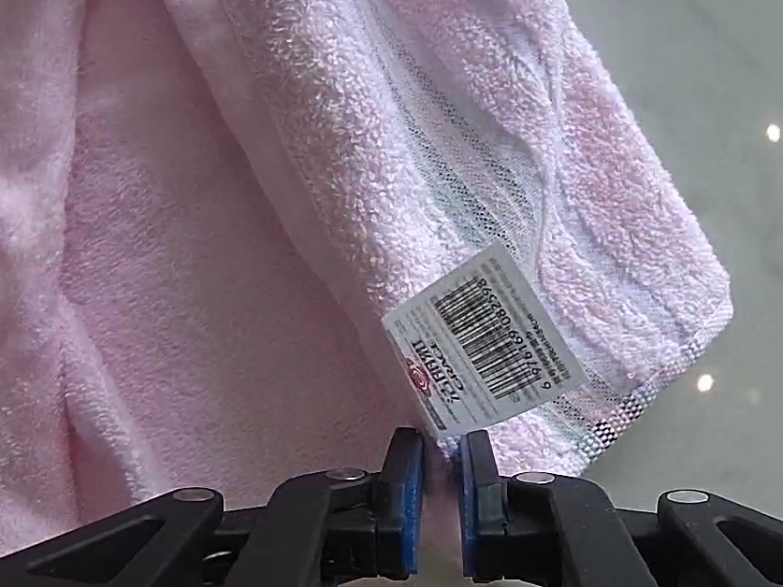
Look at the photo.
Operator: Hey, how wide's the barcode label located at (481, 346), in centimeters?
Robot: 3.2 centimeters
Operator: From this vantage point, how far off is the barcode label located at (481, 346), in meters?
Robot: About 0.142 meters.
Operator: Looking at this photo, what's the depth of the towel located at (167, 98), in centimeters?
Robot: Roughly 16.2 centimeters.
